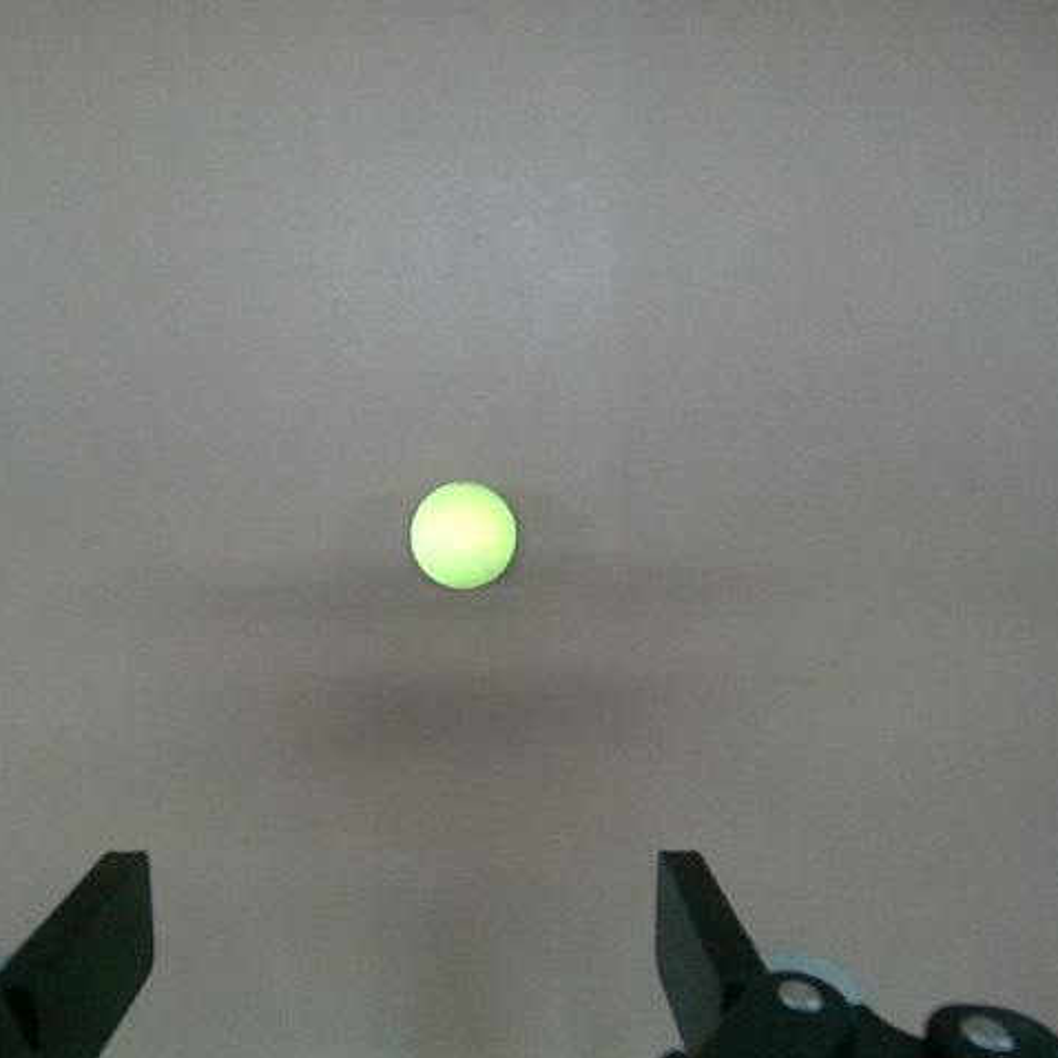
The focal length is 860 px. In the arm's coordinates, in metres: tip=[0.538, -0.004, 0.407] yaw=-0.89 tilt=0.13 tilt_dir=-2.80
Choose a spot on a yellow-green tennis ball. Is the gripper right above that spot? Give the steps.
Yellow-green tennis ball: pixel (461, 530)
Where the gripper would land: (468, 521)
Error right in the image ≈ -0.004 m
Error up in the image ≈ -0.005 m
Image right, in the arm's axes = (cos(yaw), sin(yaw)) = (cos(-0.89), sin(-0.89)) = (0.629, -0.777)
Image up, in the arm's axes = (-sin(yaw), cos(yaw)) = (0.777, 0.629)
Move = error right × image right + error up × image up = -0.004 × (0.629, -0.777) + (-0.005) × (0.777, 0.629) = (-0.006, 0.000) m
Goal = tip + move = (0.538, -0.004) + (-0.006, 0.000) = (0.532, -0.004) m
Distance to move = √((-0.006)² + 0.000²) = 0.006 m
Lined up (within 0.02 m)? 0.006 < 0.02, so yes
